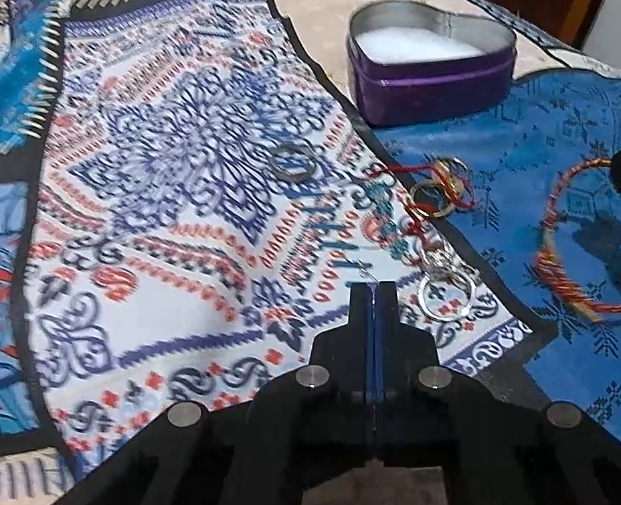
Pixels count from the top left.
In terms of distance from the camera, does the point at <252, 63> exceed the point at <100, 162>?
Answer: Yes.
Depth reading at the point at <227, 319> in inches? Number only.
Answer: 5.0
please estimate depth for the point at <272, 236>
[inches] Number only.
Answer: 6.4
Please tell me the depth of the point at <398, 173> as seen from the camera. [inches] Number only.
Answer: 7.2
What's farther from the viewpoint: the point at <554, 192> or the point at <545, 13>?
Answer: point at <545, 13>
what's the real distance the point at <272, 236> to the point at <252, 63>
[inches] Number only.
Answer: 5.2
If I drew a straight line from the point at <554, 192> to the point at <545, 13>, how long would it be in inches? Number only.
Answer: 77.1
